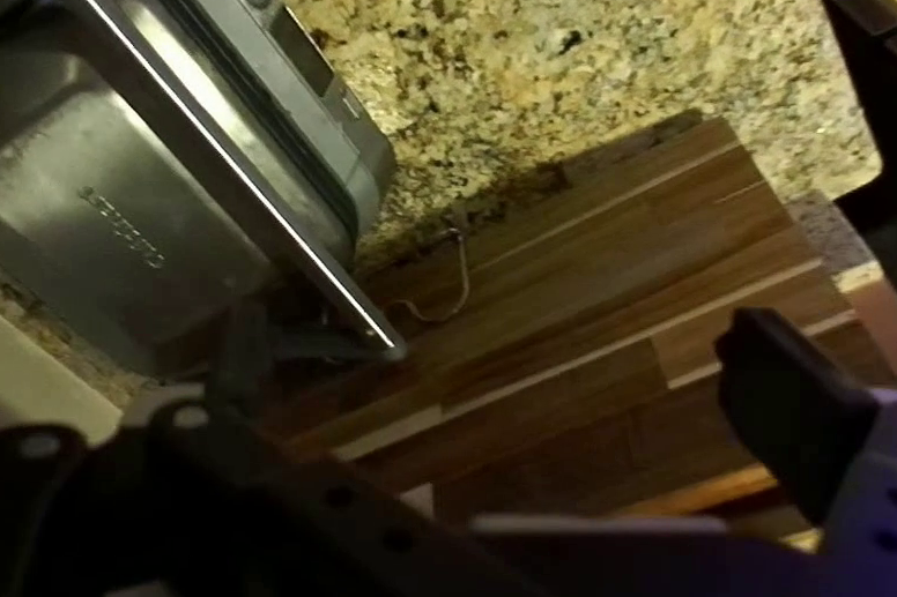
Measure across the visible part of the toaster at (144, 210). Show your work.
Physical size ≈ 27.8 cm
Endpoints: (42, 301), (321, 55)
Size in pixels = √((321 - 42)² + (301 - 55)²) = 372 px
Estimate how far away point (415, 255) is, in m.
0.782
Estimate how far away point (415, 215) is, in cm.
75.8
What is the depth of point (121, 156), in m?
0.549
